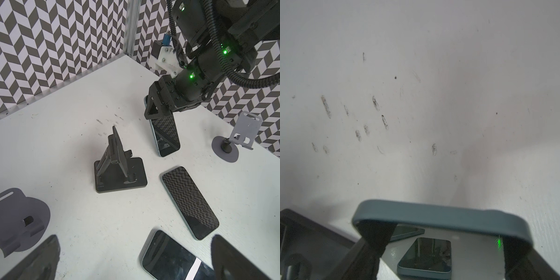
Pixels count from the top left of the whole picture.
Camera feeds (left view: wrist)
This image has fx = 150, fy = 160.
**Question:** How far is the phone at pixel [164, 135] laterally from where the fingertips are? Measure in centimetres. No need to be exact.
**Answer:** 8 centimetres to the right

**Question:** Along the direction of approach, how far does the phone at pixel [164, 135] lie ahead of the tips? Measure in centimetres. No need to be exact.
**Answer:** 30 centimetres

